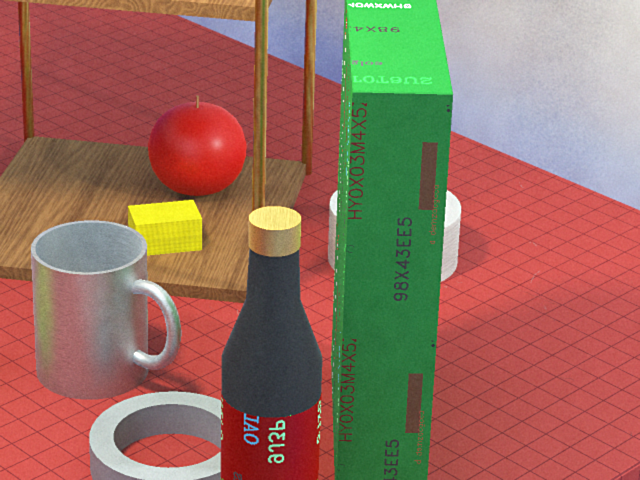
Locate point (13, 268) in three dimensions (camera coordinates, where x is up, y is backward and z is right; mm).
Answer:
(-22, -1505, -238)

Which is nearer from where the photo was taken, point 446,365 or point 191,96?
point 446,365

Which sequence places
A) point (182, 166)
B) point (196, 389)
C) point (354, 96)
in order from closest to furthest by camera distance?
1. point (354, 96)
2. point (196, 389)
3. point (182, 166)

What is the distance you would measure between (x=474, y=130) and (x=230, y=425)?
0.775m

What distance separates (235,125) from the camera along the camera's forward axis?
5.256 ft

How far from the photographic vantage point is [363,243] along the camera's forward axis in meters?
1.162

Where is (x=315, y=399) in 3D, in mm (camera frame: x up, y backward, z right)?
(-94, -1148, -3)

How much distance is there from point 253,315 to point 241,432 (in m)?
0.074

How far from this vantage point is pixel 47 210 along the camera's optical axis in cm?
159.2

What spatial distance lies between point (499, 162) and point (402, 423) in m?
0.547

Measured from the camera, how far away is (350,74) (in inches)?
45.40

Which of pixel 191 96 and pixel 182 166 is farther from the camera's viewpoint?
pixel 191 96

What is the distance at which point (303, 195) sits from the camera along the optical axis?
165.5cm

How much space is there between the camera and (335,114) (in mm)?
1808

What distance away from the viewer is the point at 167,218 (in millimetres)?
1524

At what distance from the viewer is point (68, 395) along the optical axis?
1.360 meters

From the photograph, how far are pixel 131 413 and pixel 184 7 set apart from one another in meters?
0.295

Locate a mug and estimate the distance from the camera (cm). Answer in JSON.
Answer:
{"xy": [95, 310], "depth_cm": 132.7}
